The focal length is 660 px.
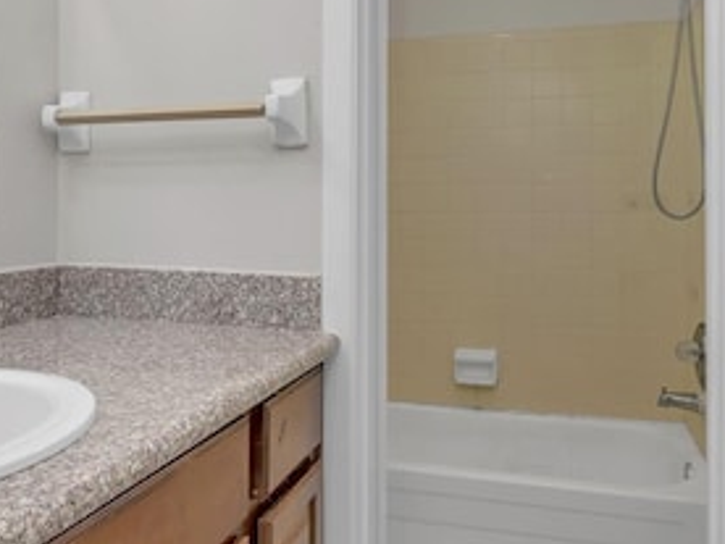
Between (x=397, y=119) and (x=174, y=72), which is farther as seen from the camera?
(x=397, y=119)

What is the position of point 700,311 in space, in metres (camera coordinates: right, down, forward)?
(1.18, 0.13, 2.33)

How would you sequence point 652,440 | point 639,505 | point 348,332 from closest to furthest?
point 348,332, point 639,505, point 652,440

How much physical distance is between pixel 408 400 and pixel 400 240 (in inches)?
27.0

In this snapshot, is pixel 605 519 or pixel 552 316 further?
pixel 552 316

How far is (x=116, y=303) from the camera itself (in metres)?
1.37

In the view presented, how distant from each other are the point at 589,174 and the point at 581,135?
162 millimetres

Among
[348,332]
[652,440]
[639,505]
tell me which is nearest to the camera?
[348,332]

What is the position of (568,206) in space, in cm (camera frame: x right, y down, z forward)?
(83, -28, 264)

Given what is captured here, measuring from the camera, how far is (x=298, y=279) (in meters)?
1.25

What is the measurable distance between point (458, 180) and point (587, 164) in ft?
1.71

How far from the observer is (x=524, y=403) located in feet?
8.90

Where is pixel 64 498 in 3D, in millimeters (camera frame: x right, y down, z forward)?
(-237, 176, 539)

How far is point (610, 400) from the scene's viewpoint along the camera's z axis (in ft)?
8.51

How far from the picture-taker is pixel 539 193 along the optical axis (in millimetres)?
2677

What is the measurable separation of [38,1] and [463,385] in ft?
6.84

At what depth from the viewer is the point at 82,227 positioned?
4.59 feet

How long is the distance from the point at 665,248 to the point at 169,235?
6.44 ft

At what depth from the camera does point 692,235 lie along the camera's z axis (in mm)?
2385

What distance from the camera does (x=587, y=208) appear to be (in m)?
2.62

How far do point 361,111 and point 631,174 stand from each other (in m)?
1.71

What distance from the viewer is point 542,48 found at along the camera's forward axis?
2637 millimetres

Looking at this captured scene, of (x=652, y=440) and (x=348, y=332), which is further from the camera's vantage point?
(x=652, y=440)
